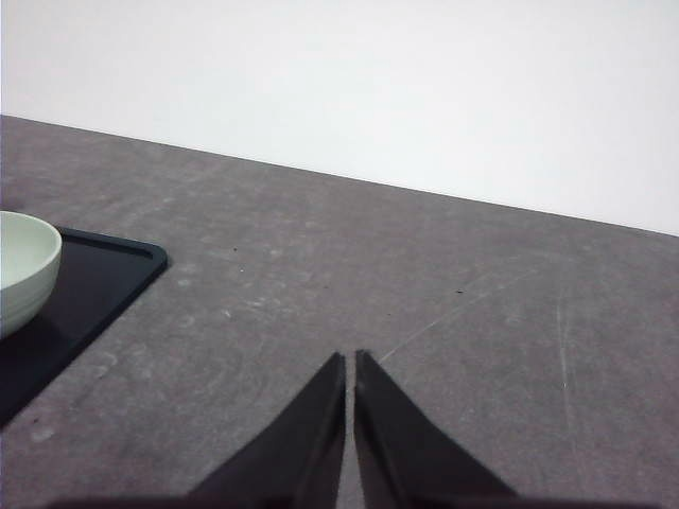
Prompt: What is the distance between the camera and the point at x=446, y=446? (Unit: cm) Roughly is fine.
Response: 8 cm

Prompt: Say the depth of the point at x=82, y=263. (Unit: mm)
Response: 412 mm

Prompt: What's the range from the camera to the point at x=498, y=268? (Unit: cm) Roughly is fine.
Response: 53 cm

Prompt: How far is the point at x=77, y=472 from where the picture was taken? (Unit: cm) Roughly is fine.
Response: 25 cm

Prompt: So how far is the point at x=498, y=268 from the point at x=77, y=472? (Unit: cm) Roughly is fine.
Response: 43 cm

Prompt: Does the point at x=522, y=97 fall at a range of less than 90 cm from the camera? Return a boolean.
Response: true

